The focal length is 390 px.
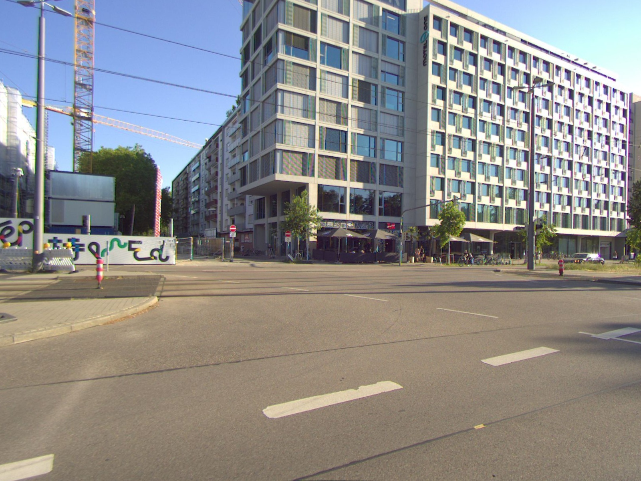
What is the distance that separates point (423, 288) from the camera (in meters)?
12.3

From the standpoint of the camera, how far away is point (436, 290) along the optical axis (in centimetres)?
1186

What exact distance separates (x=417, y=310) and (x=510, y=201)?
56.0 m

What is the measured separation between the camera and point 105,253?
29.3 m

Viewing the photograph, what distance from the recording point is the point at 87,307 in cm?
720

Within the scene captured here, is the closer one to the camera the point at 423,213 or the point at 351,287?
the point at 351,287

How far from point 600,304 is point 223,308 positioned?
29.6 feet

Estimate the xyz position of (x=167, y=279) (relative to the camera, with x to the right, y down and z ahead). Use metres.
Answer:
(-5.25, 1.30, 13.78)

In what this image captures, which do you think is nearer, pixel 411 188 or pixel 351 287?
pixel 351 287

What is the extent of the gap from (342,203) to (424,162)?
12.2m

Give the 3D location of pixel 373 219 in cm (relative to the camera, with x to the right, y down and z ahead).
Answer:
(651, -253, 4816)

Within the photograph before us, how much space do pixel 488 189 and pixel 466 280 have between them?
4443 cm

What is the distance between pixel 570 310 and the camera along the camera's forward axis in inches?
337

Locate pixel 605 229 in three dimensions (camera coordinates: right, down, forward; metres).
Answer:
(51.62, -1.91, 69.49)

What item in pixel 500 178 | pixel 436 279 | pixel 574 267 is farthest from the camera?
pixel 500 178

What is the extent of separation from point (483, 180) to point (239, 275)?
1865 inches

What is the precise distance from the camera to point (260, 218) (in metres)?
58.1

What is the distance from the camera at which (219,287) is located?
11.7 m

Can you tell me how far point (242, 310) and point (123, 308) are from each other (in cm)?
214

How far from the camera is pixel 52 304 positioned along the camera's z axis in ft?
23.8

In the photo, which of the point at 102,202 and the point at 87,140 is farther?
the point at 87,140

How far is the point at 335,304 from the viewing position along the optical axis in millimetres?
8755

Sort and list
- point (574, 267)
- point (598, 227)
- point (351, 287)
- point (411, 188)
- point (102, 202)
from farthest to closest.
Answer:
point (598, 227)
point (411, 188)
point (102, 202)
point (574, 267)
point (351, 287)
